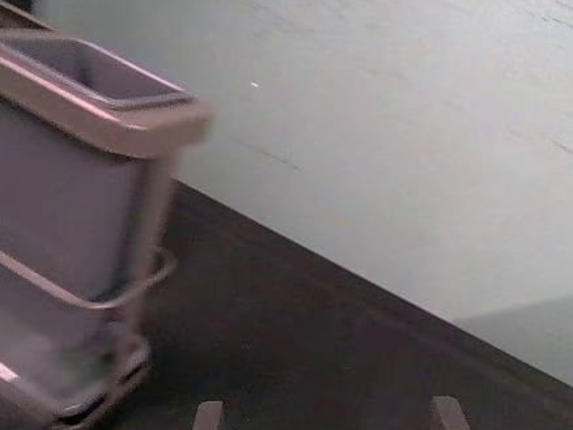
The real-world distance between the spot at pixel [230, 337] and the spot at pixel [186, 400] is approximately 6.4 cm.
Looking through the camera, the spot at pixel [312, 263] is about 46.3 cm away.
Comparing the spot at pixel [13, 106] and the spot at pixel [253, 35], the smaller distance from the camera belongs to the spot at pixel [13, 106].
